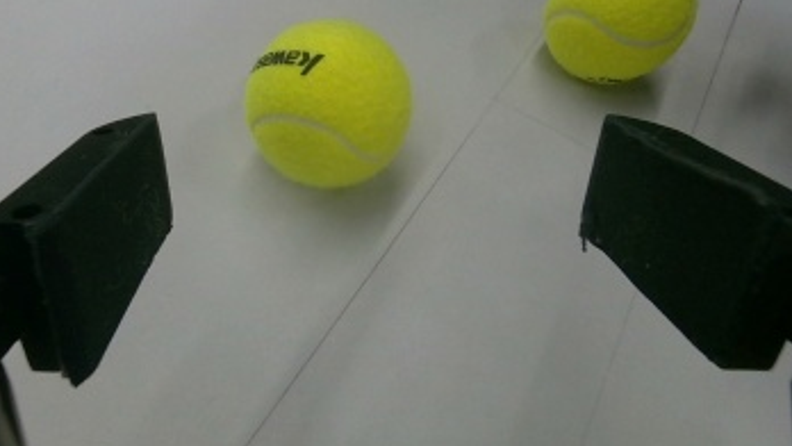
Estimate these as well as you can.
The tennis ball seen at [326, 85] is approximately six centimetres in width.
